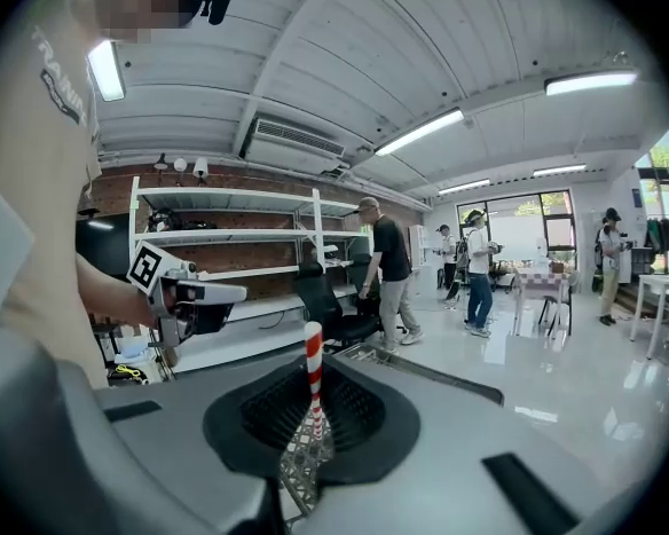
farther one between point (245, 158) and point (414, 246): Point (414, 246).
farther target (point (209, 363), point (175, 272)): Point (209, 363).
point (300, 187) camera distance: 2.7 m.
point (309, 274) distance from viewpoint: 1.7 m.
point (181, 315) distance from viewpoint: 0.2 m.
